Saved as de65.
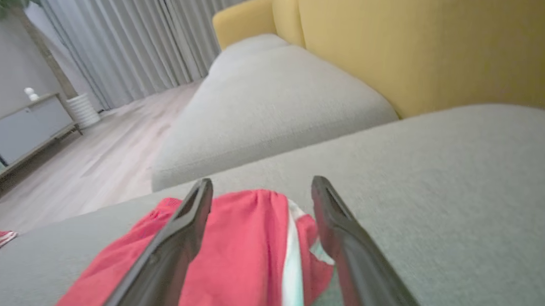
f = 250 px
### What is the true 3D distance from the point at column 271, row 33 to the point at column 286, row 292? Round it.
103 inches

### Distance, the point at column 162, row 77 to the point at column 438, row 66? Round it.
140 inches

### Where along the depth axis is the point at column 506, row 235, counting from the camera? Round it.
7 inches

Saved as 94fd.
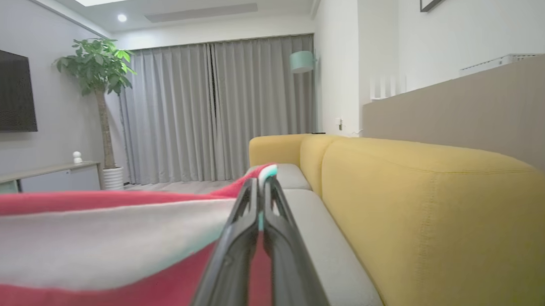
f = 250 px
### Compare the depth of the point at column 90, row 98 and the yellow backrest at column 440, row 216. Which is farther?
the point at column 90, row 98

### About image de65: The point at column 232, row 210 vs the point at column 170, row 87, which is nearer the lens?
the point at column 232, row 210

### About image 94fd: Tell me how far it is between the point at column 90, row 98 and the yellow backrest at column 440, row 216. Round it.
149 inches

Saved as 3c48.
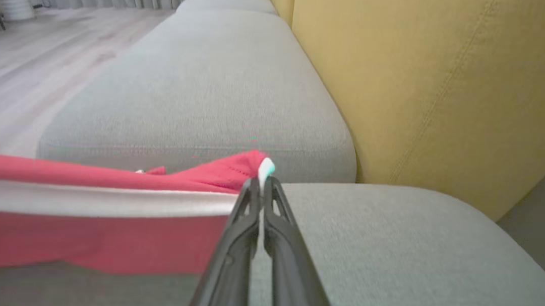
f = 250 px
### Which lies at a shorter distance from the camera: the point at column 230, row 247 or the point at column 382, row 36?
the point at column 230, row 247

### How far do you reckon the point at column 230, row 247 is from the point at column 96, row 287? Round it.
6 inches

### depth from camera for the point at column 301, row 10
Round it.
41 inches

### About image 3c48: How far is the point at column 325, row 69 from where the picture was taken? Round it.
27 inches

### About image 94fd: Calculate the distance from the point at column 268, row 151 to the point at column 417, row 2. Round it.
72 inches

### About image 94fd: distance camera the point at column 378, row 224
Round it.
27 inches

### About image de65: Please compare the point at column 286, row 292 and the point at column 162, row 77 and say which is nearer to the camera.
the point at column 286, row 292

